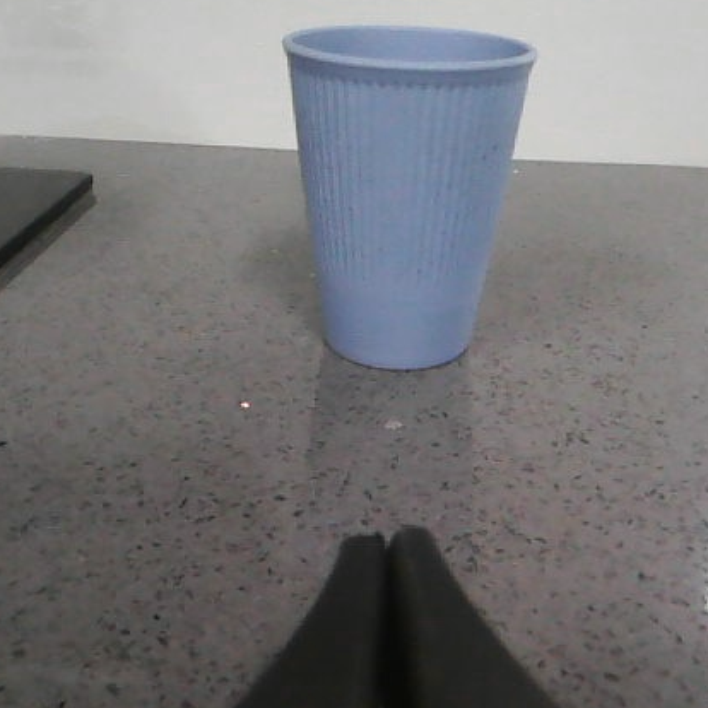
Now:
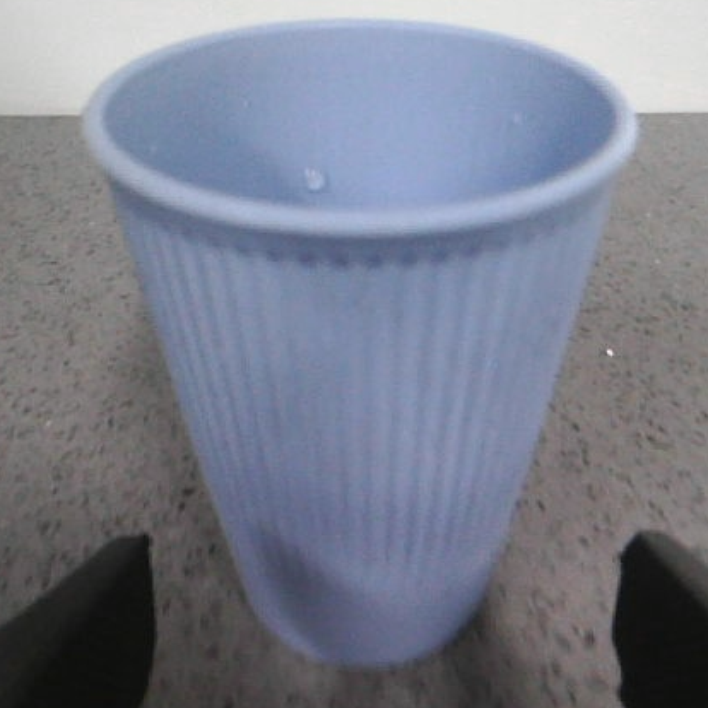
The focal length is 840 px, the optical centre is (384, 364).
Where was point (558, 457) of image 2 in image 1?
[520, 309]
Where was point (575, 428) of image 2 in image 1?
[533, 299]
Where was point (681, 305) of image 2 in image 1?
[619, 253]
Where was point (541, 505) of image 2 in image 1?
[504, 325]
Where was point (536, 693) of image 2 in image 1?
[487, 384]
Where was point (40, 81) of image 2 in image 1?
[188, 118]
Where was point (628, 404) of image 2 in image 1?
[569, 291]
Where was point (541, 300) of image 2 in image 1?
[483, 120]
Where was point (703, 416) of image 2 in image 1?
[617, 298]
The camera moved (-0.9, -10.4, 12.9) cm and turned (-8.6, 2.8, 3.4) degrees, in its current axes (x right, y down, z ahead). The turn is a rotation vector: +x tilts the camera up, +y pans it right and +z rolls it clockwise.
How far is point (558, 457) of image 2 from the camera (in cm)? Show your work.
Match in image 1: (520, 309)
Lens distortion: small
Corrected for the turn = (520, 309) rotated by (8.6, -2.8, -3.4) degrees = (473, 174)
Shift in y = 174 - 457 = -283 px
Pixels from centre = 174 - 364 = -190 px
Depth = (focal length * move down - pixels from centre * move ahead) / shift = (840 * (-10.4) - (-190) * 12.9) / (-283) = (-8736 - (-2451)) / (-283) = -6285 / (-283) = 22.2 cm
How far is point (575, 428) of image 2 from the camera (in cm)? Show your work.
Match in image 1: (533, 299)
Lens distortion: small
Corrected for the turn = (533, 299) rotated by (8.6, -2.8, -3.4) degrees = (486, 163)
Shift in y = 163 - 428 = -265 px
Pixels from centre = 163 - 364 = -201 px
Depth = (focal length * move down - pixels from centre * move ahead) / shift = (840 * (-10.4) - (-201) * 12.9) / (-265) = (-8736 - (-2592.9)) / (-265) = -6143.1 / (-265) = 23.2 cm
